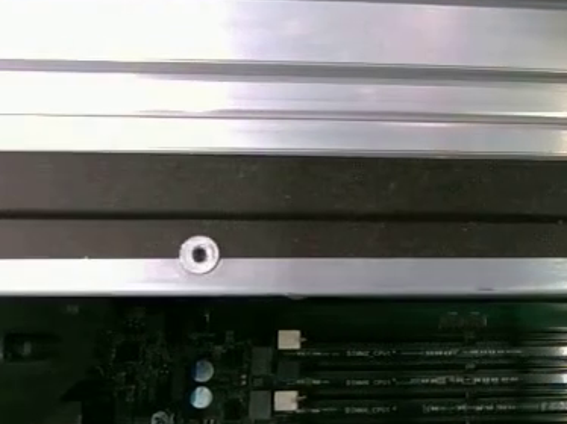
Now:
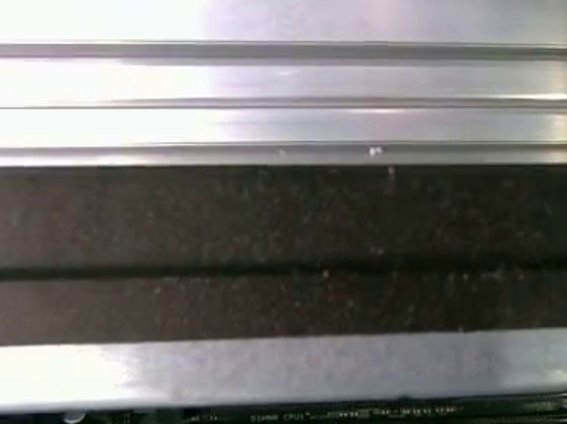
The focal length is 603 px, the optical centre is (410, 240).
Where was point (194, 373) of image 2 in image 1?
[482, 274]
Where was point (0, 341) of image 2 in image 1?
[377, 253]
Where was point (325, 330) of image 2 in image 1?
[554, 252]
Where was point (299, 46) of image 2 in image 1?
[378, 68]
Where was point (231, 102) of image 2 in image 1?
[320, 115]
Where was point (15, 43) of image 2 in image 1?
[137, 61]
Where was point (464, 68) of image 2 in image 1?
[520, 90]
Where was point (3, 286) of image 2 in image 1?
[381, 222]
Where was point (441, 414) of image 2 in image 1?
[506, 382]
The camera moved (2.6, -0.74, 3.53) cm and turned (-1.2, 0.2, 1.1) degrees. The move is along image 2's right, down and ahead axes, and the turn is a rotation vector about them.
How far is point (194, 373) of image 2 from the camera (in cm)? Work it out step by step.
Match in image 1: (482, 274)
Lens distortion: small
Corrected for the turn = (482, 274) rotated by (1.2, -0.2, -1.1) degrees = (480, 260)
Parallax in x = 480 - 194 = 286 px
Pixels from centre = 480 - 410 = 70 px
Depth = (focal length · move right - pixels from centre · move ahead) / parallax = (603 · 2.6 - 70 · 3.53) / 286 = (1567.8 - 247.1) / 286 = 1320.7 / 286 = 4.6 cm
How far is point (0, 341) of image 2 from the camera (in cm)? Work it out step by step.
Match in image 1: (377, 253)
Lens distortion: too large to triangulate
Depth ≈ 4.5 cm
